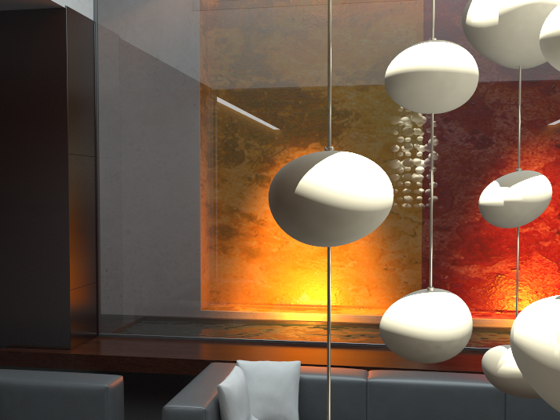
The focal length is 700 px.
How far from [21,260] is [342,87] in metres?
2.60

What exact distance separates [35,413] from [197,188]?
6.60 ft

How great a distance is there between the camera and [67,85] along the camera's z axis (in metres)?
4.85

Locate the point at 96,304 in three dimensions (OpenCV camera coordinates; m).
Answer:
(-1.41, 0.73, 5.33)

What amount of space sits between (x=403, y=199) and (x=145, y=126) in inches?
78.4

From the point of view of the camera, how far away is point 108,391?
3.82m

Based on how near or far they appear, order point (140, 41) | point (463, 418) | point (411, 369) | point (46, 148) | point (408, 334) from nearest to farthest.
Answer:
point (408, 334), point (463, 418), point (411, 369), point (46, 148), point (140, 41)

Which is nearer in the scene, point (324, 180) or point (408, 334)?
point (324, 180)

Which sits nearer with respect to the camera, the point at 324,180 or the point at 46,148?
the point at 324,180

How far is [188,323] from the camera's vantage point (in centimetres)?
525

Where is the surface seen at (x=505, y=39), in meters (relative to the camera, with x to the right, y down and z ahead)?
(0.23, -0.17, 0.71)

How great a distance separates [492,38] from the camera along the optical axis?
0.72 meters

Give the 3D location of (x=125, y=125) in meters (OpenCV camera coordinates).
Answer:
(-1.18, -0.64, 5.29)

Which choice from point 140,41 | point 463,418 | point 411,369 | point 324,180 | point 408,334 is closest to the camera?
point 324,180

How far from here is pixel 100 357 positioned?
15.6 feet

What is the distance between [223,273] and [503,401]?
87.2 inches

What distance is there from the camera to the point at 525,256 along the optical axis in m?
4.83

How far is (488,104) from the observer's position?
484 centimetres

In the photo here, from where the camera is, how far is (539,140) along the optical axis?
4.79 metres

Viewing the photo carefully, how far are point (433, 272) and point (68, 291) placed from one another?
258 cm

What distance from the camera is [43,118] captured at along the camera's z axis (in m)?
4.88

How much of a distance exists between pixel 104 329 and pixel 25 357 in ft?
2.21

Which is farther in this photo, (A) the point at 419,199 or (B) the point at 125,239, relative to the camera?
(B) the point at 125,239
